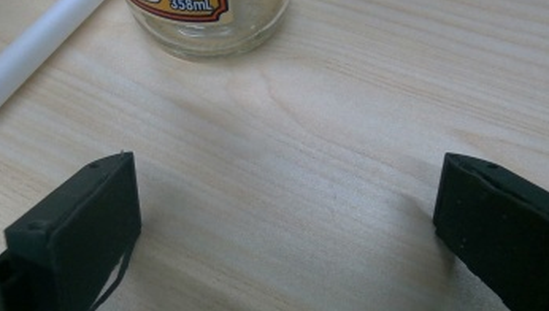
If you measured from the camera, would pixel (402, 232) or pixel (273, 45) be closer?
Pixel (402, 232)
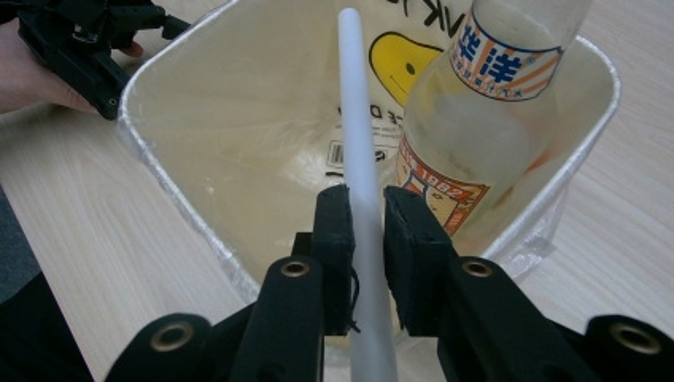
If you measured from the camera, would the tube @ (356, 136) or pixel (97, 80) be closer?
The tube @ (356, 136)
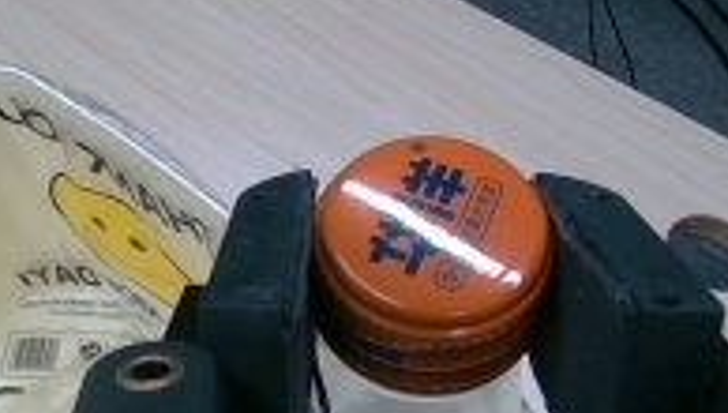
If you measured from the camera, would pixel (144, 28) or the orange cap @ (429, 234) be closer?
The orange cap @ (429, 234)
